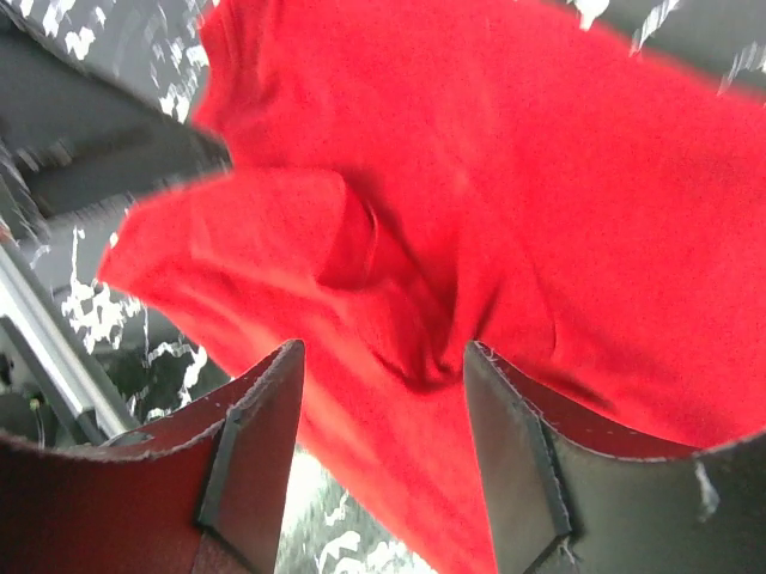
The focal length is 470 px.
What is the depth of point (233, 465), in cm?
8.3
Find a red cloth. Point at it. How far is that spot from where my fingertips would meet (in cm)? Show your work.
Where the fingertips would meet: at (382, 353), depth ≈ 14.9 cm
Red cloth: at (461, 172), depth ≈ 20.3 cm
Ahead = object depth - fingertip depth = 20.3 - 14.9 = 5.4 cm
Right of the fingertips ≈ 3.4 cm
Down from the fingertips ≈ -7.1 cm
Total distance = √(ahead² + right² + down²) = √(5.4² + 3.4² + (-7.1)²) = 9.5 cm
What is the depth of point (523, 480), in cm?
8.6
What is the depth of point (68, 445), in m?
0.34
